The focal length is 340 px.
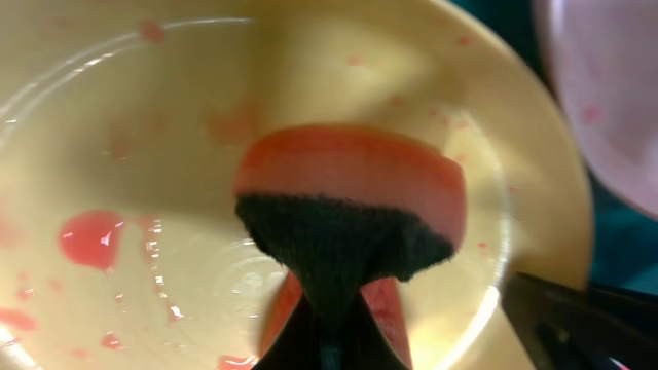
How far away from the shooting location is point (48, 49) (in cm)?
7.2

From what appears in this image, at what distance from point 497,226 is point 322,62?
7.3cm

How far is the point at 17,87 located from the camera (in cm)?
7.4

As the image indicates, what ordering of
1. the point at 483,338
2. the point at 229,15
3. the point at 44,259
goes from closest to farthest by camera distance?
the point at 229,15
the point at 44,259
the point at 483,338

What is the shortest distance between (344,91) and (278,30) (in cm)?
2.1

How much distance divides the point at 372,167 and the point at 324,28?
0.120 ft

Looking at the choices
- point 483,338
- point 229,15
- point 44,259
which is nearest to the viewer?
point 229,15

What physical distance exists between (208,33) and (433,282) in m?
0.099

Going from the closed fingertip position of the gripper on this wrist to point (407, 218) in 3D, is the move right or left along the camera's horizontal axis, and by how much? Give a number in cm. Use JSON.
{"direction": "right", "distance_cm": 2.4}

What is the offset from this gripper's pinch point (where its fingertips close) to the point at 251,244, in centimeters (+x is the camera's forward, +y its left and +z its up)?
(0.4, 2.2, 1.6)

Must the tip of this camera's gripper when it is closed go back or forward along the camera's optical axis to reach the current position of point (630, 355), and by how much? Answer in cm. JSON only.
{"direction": "back", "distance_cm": 1.9}

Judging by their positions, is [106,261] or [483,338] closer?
[106,261]

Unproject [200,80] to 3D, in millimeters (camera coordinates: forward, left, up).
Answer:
(79, 31, 25)

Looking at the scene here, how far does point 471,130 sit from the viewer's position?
0.089 meters

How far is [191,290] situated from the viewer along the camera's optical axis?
104 mm

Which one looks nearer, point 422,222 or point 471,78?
point 471,78

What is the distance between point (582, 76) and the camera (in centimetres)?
8.5

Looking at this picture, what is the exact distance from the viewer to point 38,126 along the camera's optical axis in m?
0.079

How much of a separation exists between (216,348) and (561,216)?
0.118m

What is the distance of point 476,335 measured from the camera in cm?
11.9

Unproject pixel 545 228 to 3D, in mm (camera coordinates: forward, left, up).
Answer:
(100, -65, -13)

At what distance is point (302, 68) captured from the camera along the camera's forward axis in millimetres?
81

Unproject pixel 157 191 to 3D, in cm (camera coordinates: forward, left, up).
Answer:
(9.1, 4.7, -0.2)

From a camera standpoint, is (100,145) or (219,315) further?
(219,315)

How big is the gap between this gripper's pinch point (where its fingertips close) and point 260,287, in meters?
0.023

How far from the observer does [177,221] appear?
0.095 meters
